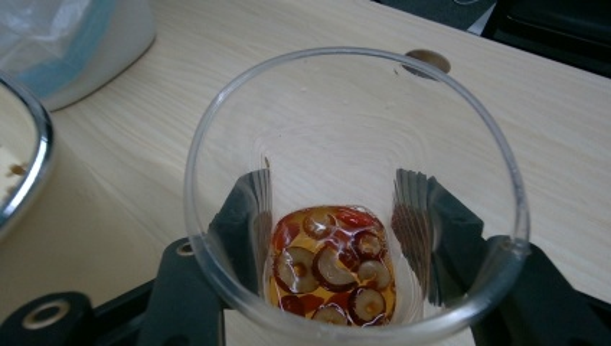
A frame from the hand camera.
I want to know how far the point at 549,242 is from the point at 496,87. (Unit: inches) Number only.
6.4

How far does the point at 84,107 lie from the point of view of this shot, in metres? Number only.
0.288

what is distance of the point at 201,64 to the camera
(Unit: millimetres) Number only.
326

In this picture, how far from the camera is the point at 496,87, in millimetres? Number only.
306

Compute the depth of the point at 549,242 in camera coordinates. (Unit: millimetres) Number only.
212

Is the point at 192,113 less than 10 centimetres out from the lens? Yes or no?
no

